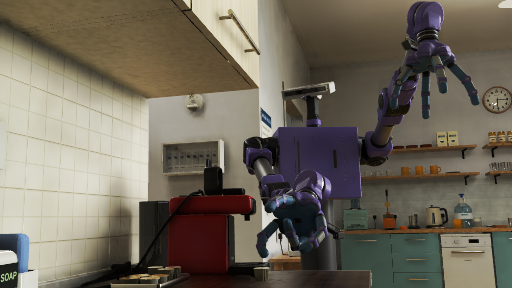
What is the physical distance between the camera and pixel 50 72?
3.188ft

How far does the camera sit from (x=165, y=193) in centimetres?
295.5

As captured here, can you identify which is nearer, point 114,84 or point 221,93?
point 114,84

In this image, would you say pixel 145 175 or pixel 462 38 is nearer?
pixel 145 175

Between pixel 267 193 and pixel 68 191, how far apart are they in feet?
2.49

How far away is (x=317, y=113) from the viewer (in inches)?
81.37

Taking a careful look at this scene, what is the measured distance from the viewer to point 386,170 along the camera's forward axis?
211.22 inches

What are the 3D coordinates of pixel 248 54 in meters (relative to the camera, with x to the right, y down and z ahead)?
(-0.019, -0.229, 1.204)

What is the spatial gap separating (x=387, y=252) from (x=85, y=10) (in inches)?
172.85

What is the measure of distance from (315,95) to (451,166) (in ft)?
12.36

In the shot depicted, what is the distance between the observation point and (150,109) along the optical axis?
3067mm

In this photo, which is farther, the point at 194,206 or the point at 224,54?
the point at 194,206

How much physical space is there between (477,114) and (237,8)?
15.758 ft

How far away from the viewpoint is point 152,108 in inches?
120.66

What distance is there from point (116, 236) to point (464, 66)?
200.04 inches

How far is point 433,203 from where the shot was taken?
5.18 metres

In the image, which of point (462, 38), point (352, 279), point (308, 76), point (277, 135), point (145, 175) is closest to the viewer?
point (352, 279)

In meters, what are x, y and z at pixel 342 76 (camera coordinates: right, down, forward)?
(1.038, -0.810, 5.648)

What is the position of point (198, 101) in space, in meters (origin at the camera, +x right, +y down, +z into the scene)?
(-0.362, -0.268, 2.962)

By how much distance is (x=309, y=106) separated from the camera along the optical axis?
2052mm

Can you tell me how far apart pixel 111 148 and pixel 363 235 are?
156.04 inches

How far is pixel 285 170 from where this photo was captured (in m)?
1.93

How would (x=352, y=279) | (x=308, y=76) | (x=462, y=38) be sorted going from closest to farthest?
(x=352, y=279) → (x=462, y=38) → (x=308, y=76)
